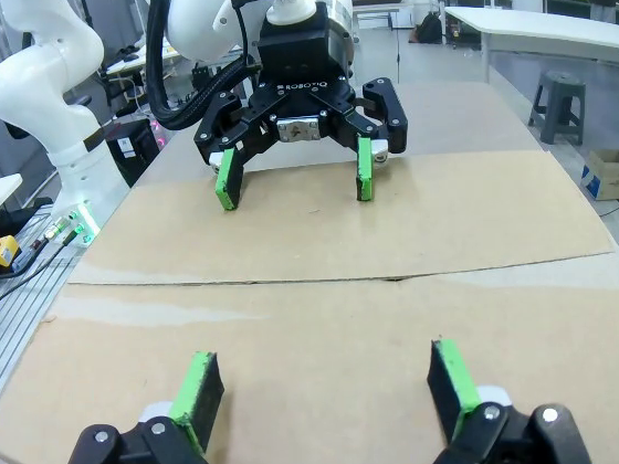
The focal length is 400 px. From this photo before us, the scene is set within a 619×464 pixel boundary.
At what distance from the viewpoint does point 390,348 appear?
0.524ft

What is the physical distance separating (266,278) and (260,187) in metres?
0.103

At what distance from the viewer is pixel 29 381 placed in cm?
17.8

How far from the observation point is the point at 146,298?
0.210 meters

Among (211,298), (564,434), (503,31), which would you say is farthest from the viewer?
(503,31)

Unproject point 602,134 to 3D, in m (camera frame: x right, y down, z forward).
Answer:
(1.779, -0.606, 1.923)

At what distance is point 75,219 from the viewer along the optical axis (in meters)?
0.661

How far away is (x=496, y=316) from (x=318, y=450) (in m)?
0.092

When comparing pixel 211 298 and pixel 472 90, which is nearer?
pixel 211 298

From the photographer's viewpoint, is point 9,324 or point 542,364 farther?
point 9,324

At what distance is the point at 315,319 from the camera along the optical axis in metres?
0.179

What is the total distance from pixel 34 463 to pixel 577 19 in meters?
2.053

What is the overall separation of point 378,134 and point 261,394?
0.611 ft

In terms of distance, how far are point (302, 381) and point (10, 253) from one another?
0.827m

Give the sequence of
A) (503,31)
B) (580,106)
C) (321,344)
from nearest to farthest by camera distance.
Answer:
(321,344) < (503,31) < (580,106)

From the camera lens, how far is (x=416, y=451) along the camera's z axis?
0.127 metres

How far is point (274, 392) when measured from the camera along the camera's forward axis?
0.490ft

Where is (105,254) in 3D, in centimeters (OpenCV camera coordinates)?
(-15.0, 1.6, 26.8)

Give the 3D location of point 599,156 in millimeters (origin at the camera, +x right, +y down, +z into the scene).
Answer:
(1337, -359, 1487)

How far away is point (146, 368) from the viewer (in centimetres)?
17.4

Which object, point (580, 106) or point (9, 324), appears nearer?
point (9, 324)

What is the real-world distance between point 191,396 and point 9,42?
140.86 inches

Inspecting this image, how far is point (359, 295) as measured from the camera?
0.198 m
